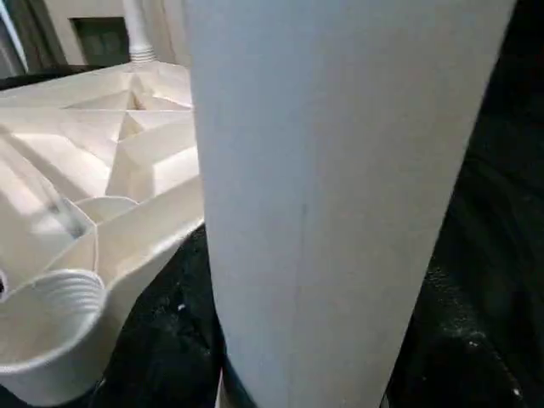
The scene depth at the point at [189, 371] is 66 millimetres.
Taking depth into account, the point at [319, 388] and the point at [270, 142] are 52 millimetres apart.
The point at [319, 388] is at a depth of 69 millimetres.
